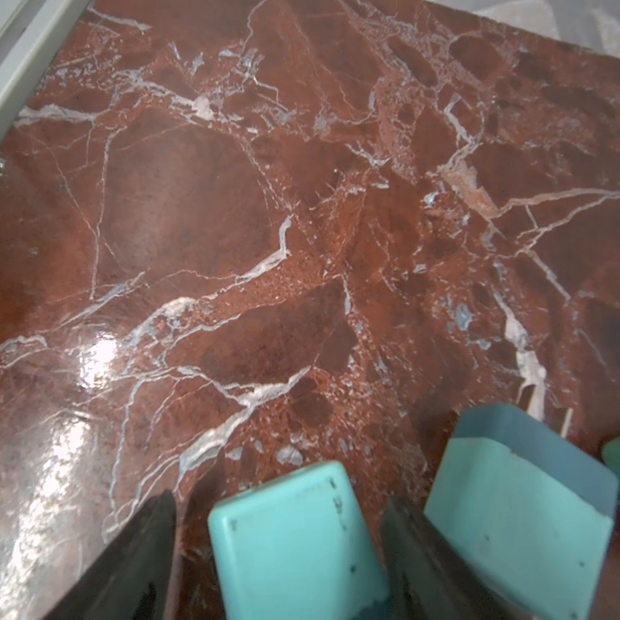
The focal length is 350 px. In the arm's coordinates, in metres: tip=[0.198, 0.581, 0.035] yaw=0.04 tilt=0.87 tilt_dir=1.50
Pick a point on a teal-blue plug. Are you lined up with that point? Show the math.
Teal-blue plug: at (297, 552)
Spot straight below the gripper: (277, 511)
Error right in the image: about 0.005 m
Error up in the image: about -0.008 m
Image right, in the arm's axes = (cos(yaw), sin(yaw)) = (cos(0.04), sin(0.04)) = (0.999, 0.040)
Image up, in the arm's axes = (-sin(yaw), cos(yaw)) = (-0.040, 0.999)
Move = error right * image right + error up * image up = 0.005 * (0.999, 0.040) + (-0.008) * (-0.040, 0.999) = (0.005, -0.008) m
New position = tip + move = (0.198, 0.581) + (0.005, -0.008) = (0.203, 0.573) m
Length of the move = sqrt(0.005^2 + (-0.008)^2) = 0.009 m
Lined up (within 0.02 m)? 0.009 < 0.02, so yes
